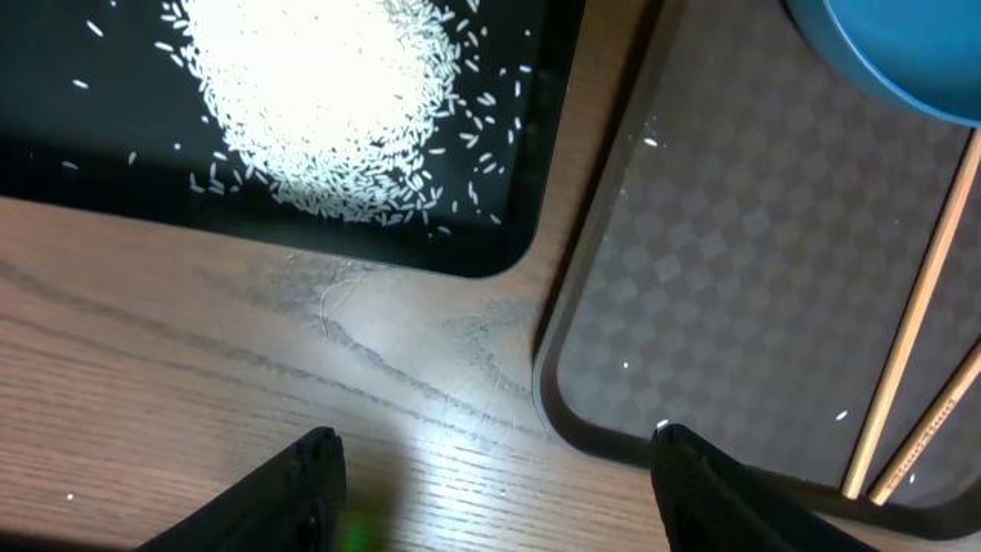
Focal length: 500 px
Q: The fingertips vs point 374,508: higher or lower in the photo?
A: higher
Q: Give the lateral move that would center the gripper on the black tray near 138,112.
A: left 15.7 cm
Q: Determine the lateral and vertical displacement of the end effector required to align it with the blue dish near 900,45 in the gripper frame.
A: right 19.4 cm; up 6.8 cm
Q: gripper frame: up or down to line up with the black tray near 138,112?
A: up
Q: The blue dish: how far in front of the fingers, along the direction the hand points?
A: 18.9 cm
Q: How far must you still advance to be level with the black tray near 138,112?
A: 15.7 cm
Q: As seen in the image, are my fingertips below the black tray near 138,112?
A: yes
